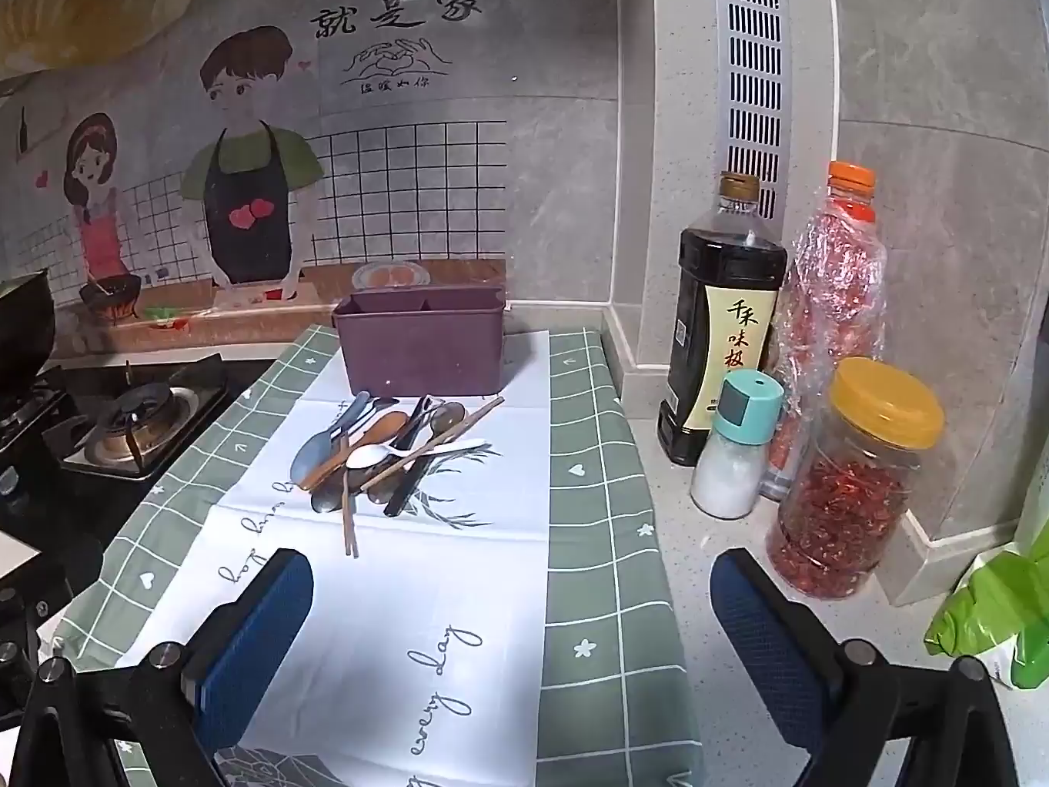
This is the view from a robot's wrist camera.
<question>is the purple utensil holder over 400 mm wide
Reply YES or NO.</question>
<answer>NO.</answer>
